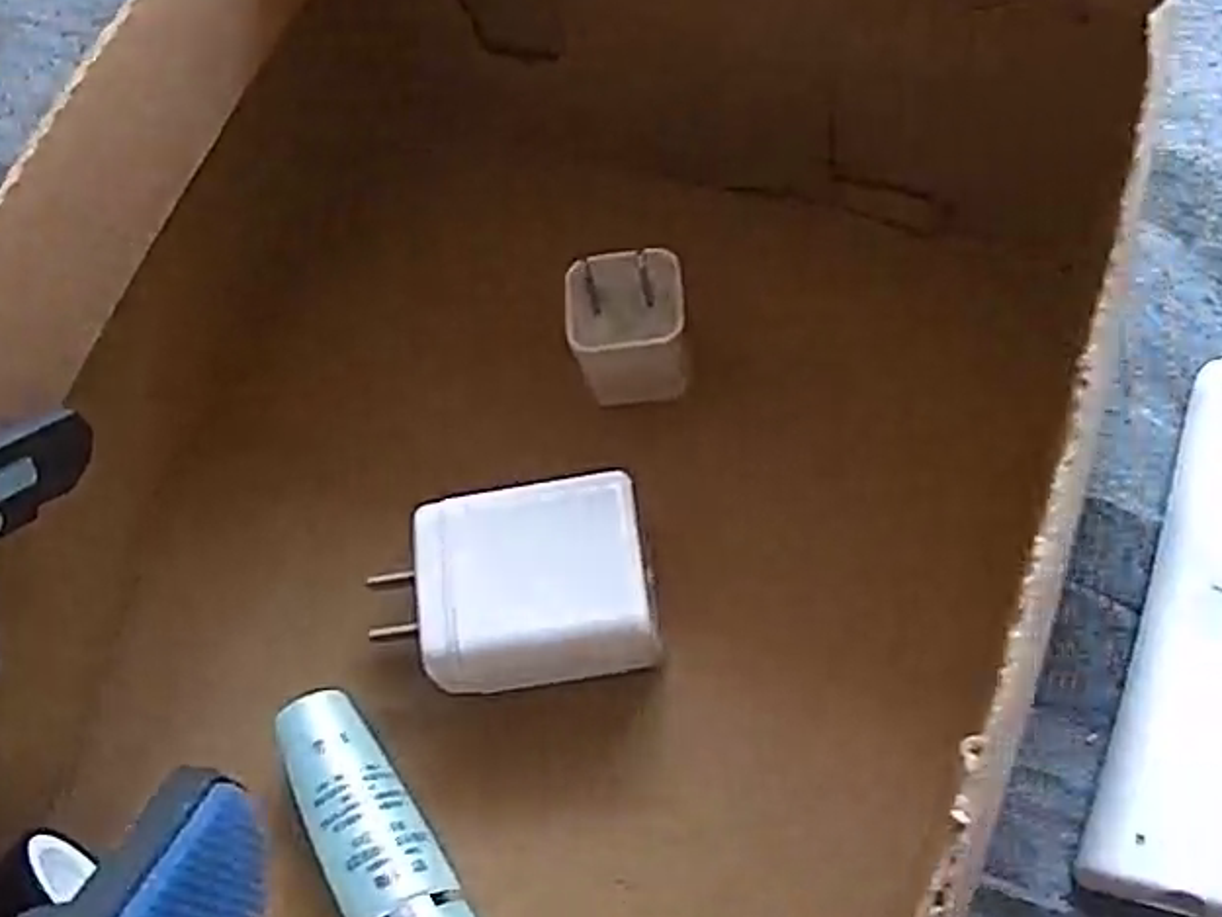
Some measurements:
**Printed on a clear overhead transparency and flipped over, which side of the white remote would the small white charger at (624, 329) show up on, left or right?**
right

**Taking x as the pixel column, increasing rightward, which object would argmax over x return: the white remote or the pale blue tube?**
the white remote

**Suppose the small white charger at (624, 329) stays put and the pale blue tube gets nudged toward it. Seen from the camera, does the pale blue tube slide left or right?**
right

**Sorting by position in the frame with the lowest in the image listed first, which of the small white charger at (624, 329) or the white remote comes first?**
the white remote

